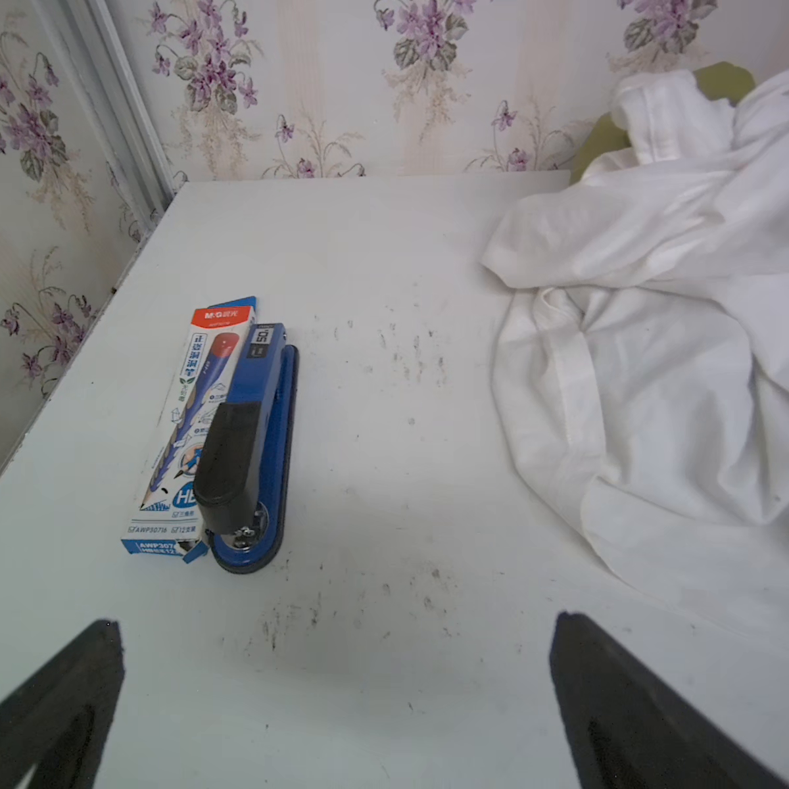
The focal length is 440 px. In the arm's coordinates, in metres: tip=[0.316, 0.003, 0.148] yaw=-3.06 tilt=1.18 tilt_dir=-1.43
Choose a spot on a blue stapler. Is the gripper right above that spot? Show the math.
Blue stapler: at (240, 480)
Going straight down, the gripper lands at: (377, 724)
Error right in the picture ~ -0.058 m
Error up in the picture ~ 0.087 m
Picture right, in the arm's axes = (cos(yaw), sin(yaw)) = (cos(-3.06), sin(-3.06)) = (-0.997, -0.082)
Picture up, in the arm's axes = (-sin(yaw), cos(yaw)) = (0.082, -0.997)
Move = error right * picture right + error up * picture up = -0.058 * (-0.997, -0.082) + 0.087 * (0.082, -0.997) = (0.065, -0.082) m
New position = tip + move = (0.316, 0.003) + (0.065, -0.082) = (0.381, -0.079) m
Distance to move = sqrt(0.065**2 + (-0.082)**2) = 0.105 m
Lined up (within 0.02 m)? 0.105 >= 0.02, so no
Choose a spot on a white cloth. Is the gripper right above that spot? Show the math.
White cloth: at (736, 365)
Going straight down, the gripper lands at: (377, 724)
Error right in the picture ~ 0.183 m
Error up in the picture ~ 0.122 m
Picture right, in the arm's axes = (cos(yaw), sin(yaw)) = (cos(-3.06), sin(-3.06)) = (-0.997, -0.082)
Picture up, in the arm's axes = (-sin(yaw), cos(yaw)) = (0.082, -0.997)
Move = error right * picture right + error up * picture up = 0.183 * (-0.997, -0.082) + 0.122 * (0.082, -0.997) = (-0.172, -0.137) m
New position = tip + move = (0.316, 0.003) + (-0.172, -0.137) = (0.144, -0.134) m
Distance to move = sqrt((-0.172)**2 + (-0.137)**2) = 0.220 m
Lined up (within 0.02 m)? 0.220 >= 0.02, so no
